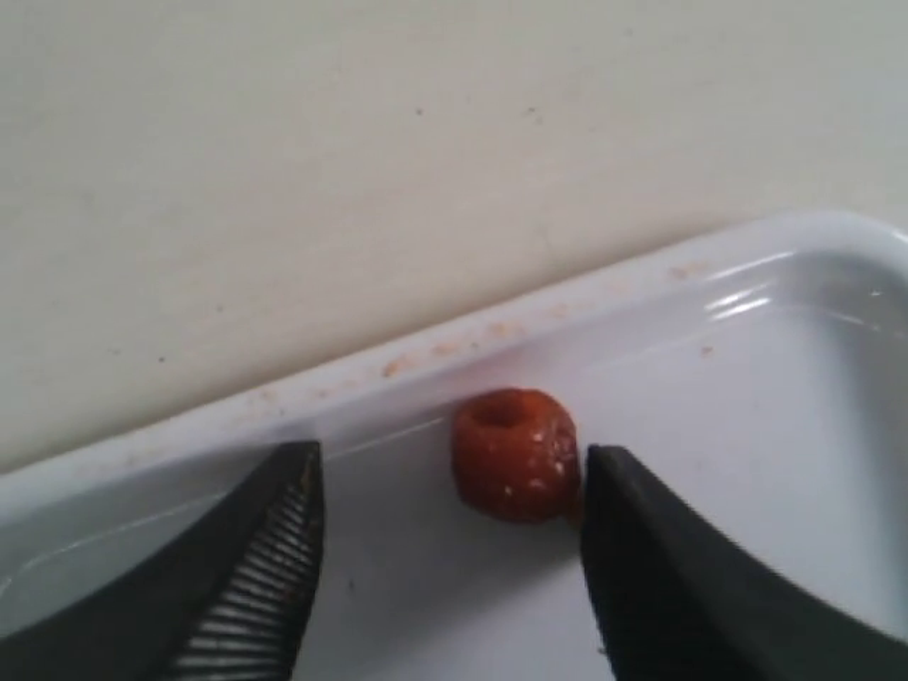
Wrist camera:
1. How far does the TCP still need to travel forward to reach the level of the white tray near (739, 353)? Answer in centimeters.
roughly 1.8 centimeters
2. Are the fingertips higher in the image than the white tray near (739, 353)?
no
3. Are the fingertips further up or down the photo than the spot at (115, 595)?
up
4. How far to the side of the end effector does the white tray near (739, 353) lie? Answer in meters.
right 0.052 meters
